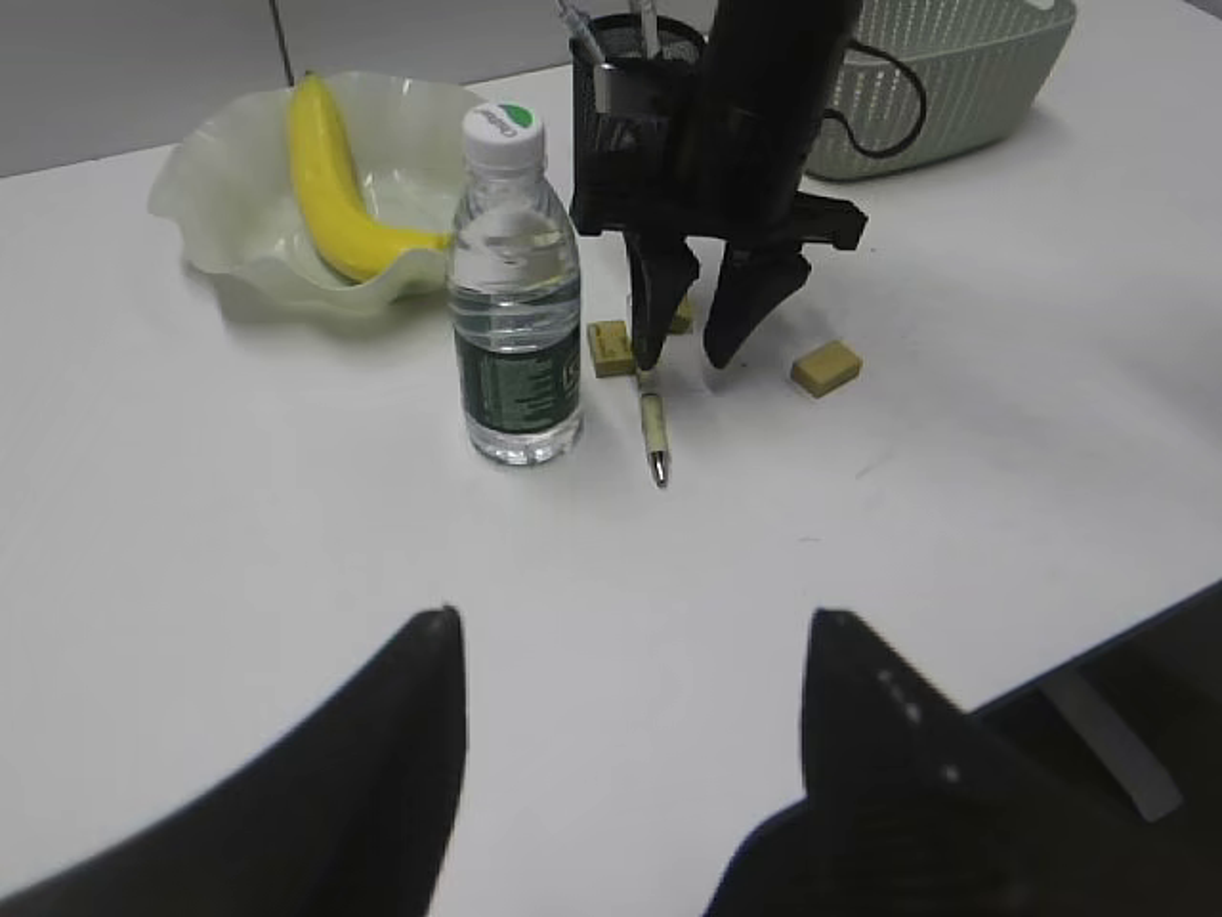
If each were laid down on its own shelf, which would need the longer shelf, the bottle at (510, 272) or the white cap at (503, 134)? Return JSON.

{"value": "the bottle"}

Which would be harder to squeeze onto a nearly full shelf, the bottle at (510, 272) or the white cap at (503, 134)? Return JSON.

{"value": "the bottle"}

